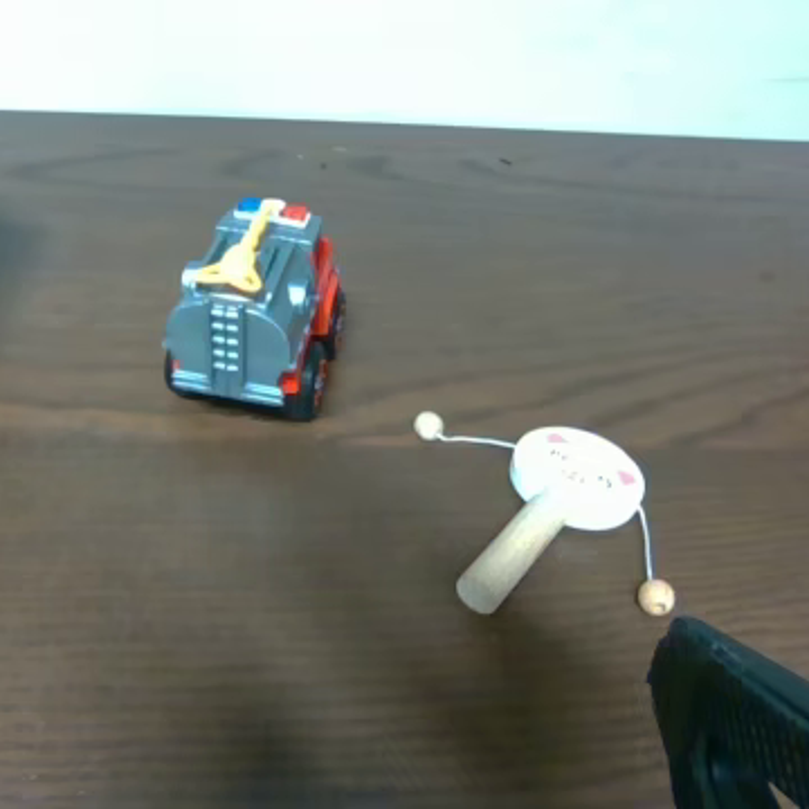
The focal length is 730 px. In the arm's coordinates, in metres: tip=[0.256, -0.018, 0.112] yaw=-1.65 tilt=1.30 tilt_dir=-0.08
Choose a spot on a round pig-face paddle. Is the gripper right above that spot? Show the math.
Round pig-face paddle: at (576, 479)
Spot straight below the gripper: below the image
Error right in the image ≈ 0.101 m
Error up in the image ≈ 0.140 m
Image right, in the arm's axes = (cos(yaw), sin(yaw)) = (cos(-1.65), sin(-1.65)) = (-0.079, -0.997)
Image up, in the arm's axes = (-sin(yaw), cos(yaw)) = (0.997, -0.079)
Move = error right × image right + error up × image up = 0.101 × (-0.079, -0.997) + 0.140 × (0.997, -0.079) = (0.132, -0.112) m
New position = tip + move = (0.256, -0.018) + (0.132, -0.112) = (0.388, -0.130) m
Length of the move = √(0.132² + (-0.112)²) = 0.173 m
Lined up (within 0.02 m)? 0.173 ≥ 0.02, so no
